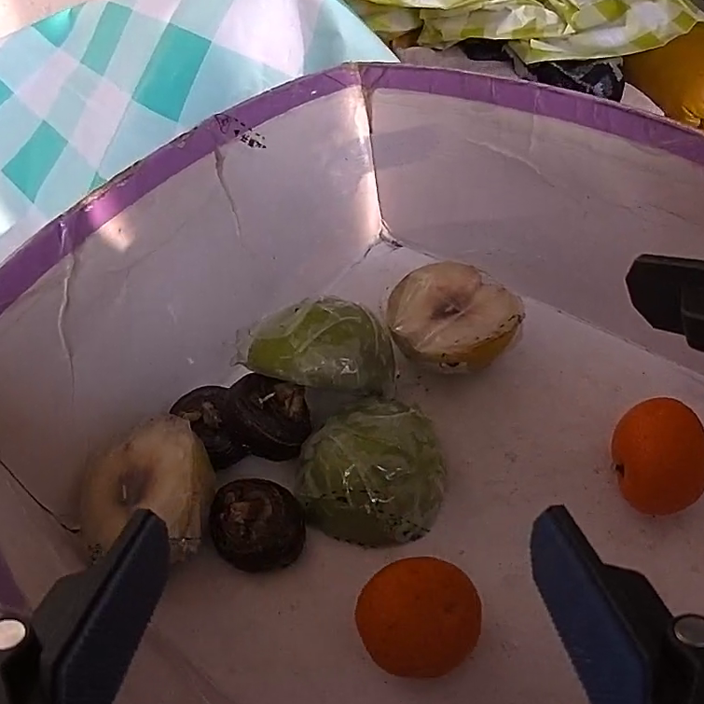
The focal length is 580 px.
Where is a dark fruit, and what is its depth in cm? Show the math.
Location: (258, 529)
Endpoints: (256, 478), (256, 572)
Size in the image = 572 - 478 = 94 px
Physical size ≈ 3.5 cm
Distance from the camera = focal length × physical size / size in the image = 580 × 3.5 / 94 = 21.6 cm
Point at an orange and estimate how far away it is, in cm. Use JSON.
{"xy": [419, 617], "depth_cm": 15.6}
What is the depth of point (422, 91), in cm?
24.8
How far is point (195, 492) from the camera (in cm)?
19.7
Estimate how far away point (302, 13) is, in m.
0.28
